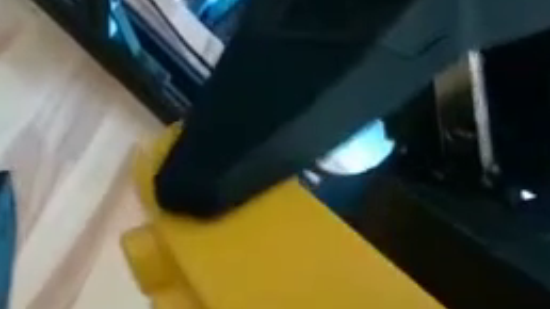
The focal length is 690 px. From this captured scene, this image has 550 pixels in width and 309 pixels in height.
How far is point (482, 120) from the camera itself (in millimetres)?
151

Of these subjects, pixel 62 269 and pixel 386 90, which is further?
pixel 62 269

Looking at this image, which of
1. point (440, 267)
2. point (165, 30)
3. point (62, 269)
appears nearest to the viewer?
point (440, 267)

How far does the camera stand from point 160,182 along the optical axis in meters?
0.09

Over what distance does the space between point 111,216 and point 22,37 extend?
149mm

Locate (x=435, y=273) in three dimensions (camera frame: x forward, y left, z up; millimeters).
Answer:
(94, -19, -15)

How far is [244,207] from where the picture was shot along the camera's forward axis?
0.09 metres

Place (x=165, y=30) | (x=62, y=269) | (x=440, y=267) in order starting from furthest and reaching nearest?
(x=165, y=30)
(x=62, y=269)
(x=440, y=267)

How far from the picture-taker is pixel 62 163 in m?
0.45

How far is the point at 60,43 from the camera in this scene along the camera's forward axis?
515 millimetres

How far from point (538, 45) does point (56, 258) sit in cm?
32.2

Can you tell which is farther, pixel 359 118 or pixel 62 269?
pixel 62 269

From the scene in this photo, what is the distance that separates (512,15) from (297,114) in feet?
0.14

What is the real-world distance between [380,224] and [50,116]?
39.5cm

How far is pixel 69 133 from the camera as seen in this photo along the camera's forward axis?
468 millimetres

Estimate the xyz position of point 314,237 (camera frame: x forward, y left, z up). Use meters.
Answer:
(0.082, -0.004, -0.009)

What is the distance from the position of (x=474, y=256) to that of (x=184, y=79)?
20.32 inches

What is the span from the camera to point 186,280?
81mm

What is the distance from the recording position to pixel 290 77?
0.10m

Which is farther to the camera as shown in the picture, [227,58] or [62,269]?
[62,269]

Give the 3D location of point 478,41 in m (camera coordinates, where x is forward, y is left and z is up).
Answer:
(0.117, -0.031, 0.018)

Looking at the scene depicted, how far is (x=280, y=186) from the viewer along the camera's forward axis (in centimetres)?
9.6
